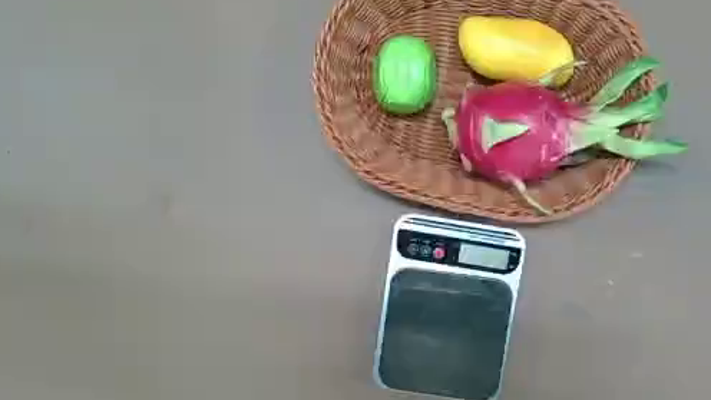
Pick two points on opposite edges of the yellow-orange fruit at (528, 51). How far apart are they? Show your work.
Physical span ≈ 11.4 cm
Endpoints: (459, 44), (573, 56)
Span in pixels = √((573 - 459)² + (56 - 44)²) = 115 px
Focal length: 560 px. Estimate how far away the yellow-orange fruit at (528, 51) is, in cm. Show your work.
Depth = focal length × physical span / span in pixels = 560 × 11.4 / 115 = 55.5 cm
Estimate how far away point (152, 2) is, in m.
0.615
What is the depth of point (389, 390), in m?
0.661
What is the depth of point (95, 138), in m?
0.636
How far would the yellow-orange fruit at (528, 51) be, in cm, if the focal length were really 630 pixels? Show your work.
Depth = focal length × physical span / span in pixels = 630 × 11.4 / 115 = 62.5 cm
